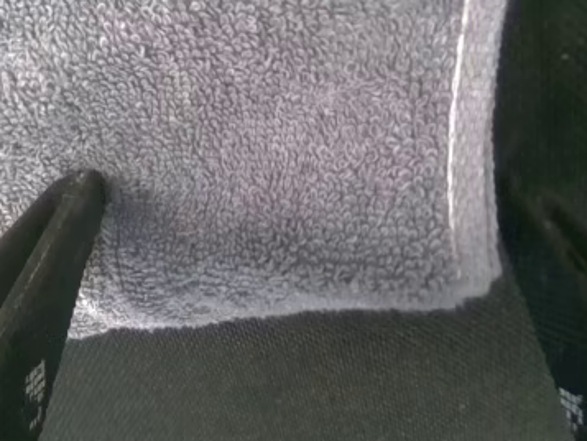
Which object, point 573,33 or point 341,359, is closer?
point 573,33

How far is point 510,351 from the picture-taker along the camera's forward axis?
151 millimetres

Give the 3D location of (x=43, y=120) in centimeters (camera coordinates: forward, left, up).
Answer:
(11.0, 5.4, 2.1)

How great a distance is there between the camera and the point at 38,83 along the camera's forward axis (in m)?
0.107

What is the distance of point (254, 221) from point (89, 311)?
50 mm

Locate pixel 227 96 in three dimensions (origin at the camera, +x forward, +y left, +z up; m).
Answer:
(0.109, 0.014, 0.025)

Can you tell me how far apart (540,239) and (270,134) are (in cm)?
5.7

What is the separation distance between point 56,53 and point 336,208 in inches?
2.61

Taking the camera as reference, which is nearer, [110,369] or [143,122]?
[143,122]

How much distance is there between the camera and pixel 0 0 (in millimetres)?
100

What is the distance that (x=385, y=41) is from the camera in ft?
0.341

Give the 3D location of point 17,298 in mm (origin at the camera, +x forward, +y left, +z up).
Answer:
(83, 45, -13)

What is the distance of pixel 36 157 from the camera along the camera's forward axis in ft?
0.372

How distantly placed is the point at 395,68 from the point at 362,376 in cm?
9.2

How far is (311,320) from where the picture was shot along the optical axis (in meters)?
0.148

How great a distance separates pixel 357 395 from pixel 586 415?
7.7 cm

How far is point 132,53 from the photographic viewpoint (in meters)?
0.105

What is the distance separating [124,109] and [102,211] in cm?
2.4

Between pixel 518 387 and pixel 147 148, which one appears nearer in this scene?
pixel 147 148

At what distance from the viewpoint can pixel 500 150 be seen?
0.396 ft

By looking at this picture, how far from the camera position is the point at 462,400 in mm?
162
